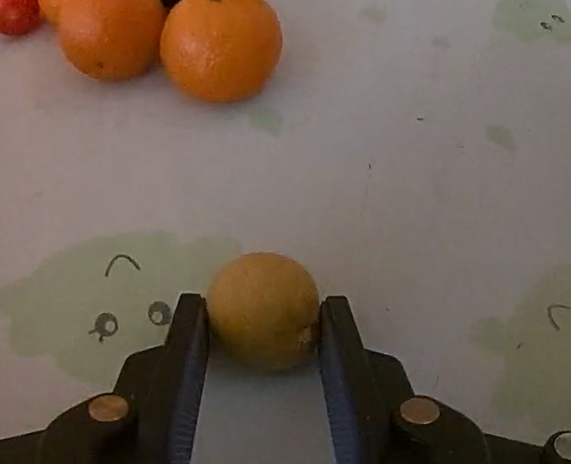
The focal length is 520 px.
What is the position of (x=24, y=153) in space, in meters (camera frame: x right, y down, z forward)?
(-0.087, -0.025, 0.154)

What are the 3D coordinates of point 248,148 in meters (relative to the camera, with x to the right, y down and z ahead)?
(-0.012, -0.026, 0.161)

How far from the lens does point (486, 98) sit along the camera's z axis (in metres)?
0.181

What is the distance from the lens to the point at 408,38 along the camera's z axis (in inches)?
7.81

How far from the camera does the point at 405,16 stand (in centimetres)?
20.8

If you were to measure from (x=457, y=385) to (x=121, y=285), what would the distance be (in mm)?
91

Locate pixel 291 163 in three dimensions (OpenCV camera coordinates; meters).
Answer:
(0.002, -0.021, 0.159)

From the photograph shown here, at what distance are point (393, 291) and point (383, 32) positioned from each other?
0.389ft

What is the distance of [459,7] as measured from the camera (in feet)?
0.709

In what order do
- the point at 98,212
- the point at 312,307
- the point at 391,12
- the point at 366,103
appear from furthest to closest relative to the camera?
1. the point at 391,12
2. the point at 366,103
3. the point at 98,212
4. the point at 312,307

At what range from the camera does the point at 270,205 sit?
150 millimetres

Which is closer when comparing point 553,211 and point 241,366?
point 241,366

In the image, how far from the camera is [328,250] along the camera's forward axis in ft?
0.468

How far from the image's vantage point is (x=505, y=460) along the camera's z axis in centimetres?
7.1

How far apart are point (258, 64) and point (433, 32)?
0.091 meters

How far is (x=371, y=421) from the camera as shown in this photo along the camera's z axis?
7.7cm

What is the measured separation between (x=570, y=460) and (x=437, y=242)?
0.290 ft

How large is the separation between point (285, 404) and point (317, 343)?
1.8 centimetres

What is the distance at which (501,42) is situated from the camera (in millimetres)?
203

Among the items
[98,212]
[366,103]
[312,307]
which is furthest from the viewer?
[366,103]

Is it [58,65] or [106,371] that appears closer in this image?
[106,371]

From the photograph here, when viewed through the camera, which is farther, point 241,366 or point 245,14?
point 245,14

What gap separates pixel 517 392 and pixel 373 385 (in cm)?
5.9
